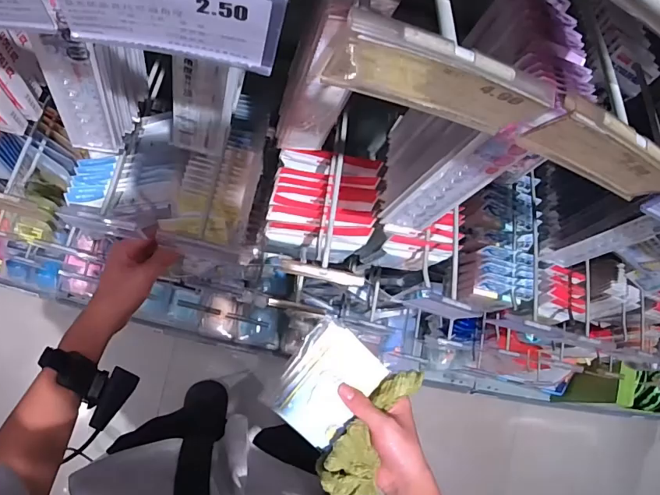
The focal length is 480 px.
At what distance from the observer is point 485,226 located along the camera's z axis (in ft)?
2.102

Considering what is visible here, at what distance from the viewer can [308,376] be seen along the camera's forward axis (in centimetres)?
44.0

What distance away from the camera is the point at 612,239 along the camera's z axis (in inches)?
15.03

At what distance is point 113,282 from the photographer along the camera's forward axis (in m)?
0.434

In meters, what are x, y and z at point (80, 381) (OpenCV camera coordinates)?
(-0.234, 0.131, 0.403)

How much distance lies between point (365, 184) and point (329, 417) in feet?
0.889

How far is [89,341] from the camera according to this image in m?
0.414

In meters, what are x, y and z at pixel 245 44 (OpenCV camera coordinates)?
(-0.027, -0.072, 0.157)

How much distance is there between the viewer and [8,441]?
323 mm

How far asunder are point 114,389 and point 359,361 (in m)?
0.245

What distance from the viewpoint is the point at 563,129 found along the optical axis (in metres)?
0.172

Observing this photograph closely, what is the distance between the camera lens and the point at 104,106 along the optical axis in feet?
1.001

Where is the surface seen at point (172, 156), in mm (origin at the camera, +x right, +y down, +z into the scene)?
(-166, -99, 490)

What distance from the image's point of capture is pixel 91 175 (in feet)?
1.534
